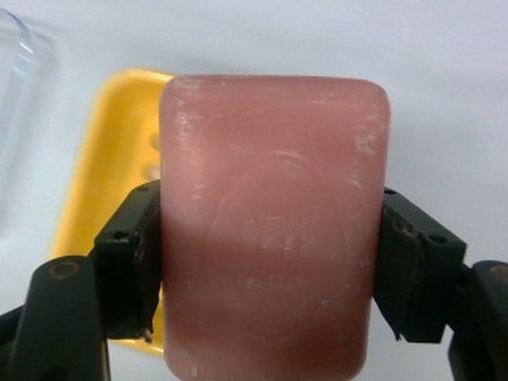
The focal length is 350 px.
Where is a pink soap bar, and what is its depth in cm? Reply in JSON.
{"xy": [275, 140], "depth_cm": 6.4}
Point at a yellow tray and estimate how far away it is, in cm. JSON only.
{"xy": [118, 164], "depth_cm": 18.5}
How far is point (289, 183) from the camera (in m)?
0.066
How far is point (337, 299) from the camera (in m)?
0.072
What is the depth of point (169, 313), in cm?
7.8
